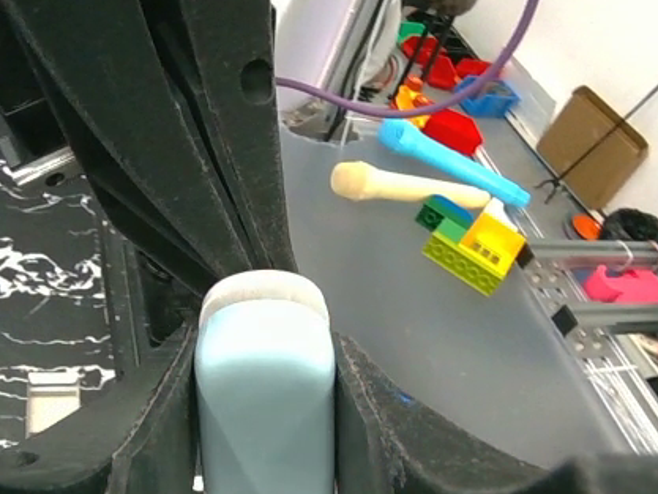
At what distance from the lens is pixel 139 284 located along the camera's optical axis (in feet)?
1.912

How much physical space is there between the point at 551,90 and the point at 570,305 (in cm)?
239.9

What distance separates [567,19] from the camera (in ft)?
9.424

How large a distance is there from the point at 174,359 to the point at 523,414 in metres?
0.606

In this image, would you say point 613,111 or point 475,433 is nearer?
point 475,433

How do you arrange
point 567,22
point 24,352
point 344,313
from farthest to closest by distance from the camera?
point 567,22, point 344,313, point 24,352

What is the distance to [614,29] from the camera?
2659 mm

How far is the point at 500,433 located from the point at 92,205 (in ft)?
1.565

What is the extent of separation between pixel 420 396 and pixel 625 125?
7.443 feet

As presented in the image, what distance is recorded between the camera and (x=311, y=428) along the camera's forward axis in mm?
120

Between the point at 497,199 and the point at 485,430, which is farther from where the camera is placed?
the point at 497,199

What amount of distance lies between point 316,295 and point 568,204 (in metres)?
2.765

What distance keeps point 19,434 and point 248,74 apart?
0.424 metres

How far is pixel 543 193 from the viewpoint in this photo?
106.18 inches

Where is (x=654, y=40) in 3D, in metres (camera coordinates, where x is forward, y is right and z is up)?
(2.514, 1.248, 0.795)

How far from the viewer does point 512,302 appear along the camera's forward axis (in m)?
0.772

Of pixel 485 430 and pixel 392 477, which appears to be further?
pixel 485 430

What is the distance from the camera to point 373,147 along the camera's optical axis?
2.935ft

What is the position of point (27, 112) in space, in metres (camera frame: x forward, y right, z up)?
(0.146, -0.074, 0.033)

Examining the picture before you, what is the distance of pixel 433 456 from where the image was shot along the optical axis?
0.244 ft

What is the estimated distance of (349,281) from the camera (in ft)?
2.277

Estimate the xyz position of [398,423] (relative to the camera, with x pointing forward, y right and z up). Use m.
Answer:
(0.088, 0.010, -0.025)

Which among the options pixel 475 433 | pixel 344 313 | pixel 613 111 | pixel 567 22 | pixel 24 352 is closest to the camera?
pixel 24 352
